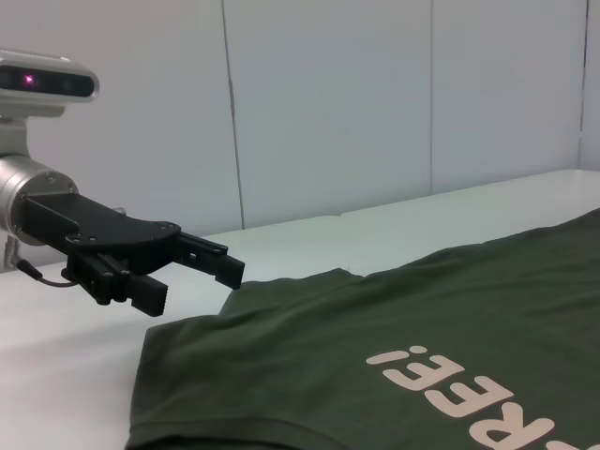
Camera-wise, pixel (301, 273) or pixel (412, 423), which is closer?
pixel (412, 423)

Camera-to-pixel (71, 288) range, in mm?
661 millimetres

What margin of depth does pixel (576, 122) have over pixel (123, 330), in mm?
669 millimetres

